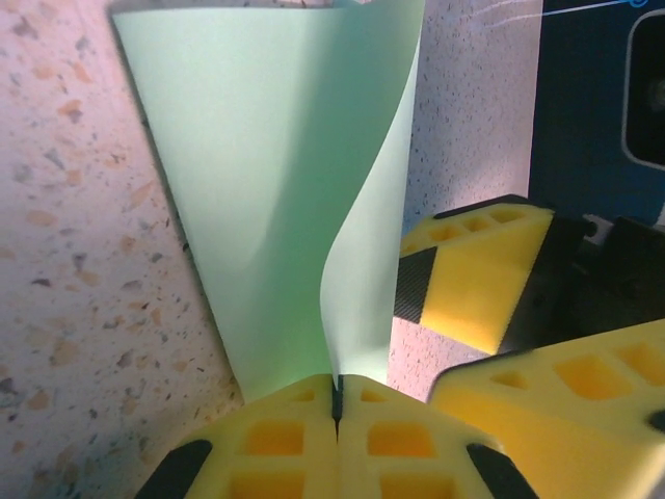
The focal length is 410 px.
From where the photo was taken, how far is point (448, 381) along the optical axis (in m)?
0.08

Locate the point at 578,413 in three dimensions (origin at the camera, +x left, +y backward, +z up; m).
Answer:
(-0.042, -0.069, -0.028)

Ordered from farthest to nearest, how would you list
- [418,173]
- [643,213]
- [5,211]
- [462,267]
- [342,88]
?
[643,213] > [418,173] > [462,267] > [342,88] > [5,211]

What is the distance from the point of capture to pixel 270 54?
8.3cm

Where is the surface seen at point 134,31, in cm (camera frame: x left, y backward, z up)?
(3.0, -6.1, 3.3)

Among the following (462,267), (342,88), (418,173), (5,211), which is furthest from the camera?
(418,173)

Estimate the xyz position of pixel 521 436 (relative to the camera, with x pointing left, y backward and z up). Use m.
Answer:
(-0.034, -0.072, -0.034)

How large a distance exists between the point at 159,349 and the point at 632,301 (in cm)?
13.6

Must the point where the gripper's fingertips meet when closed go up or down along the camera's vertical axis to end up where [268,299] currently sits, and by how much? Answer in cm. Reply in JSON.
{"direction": "up", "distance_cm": 2.3}

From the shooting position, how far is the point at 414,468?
5.6 cm

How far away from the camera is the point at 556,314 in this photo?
0.15 meters

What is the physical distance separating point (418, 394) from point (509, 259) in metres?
0.10

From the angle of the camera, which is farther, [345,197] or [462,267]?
[462,267]

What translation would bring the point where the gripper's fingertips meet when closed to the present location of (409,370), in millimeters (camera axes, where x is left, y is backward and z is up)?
(-36, -100, -24)

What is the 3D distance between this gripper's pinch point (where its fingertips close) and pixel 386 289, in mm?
32

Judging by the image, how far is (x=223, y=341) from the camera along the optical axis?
3.32 inches

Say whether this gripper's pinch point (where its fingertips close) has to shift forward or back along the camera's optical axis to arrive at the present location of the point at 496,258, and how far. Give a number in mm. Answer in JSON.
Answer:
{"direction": "forward", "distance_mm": 42}

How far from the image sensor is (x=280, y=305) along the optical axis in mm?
94

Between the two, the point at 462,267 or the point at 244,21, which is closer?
the point at 244,21

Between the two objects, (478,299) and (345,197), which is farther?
(478,299)

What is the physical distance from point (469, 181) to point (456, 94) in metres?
0.06

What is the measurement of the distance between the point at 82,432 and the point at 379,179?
8.0 centimetres

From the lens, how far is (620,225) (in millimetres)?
130

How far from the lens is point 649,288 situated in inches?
4.73

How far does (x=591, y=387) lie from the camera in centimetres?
7.8

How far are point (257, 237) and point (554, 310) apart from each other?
12.1cm

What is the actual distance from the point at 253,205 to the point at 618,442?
7.7cm
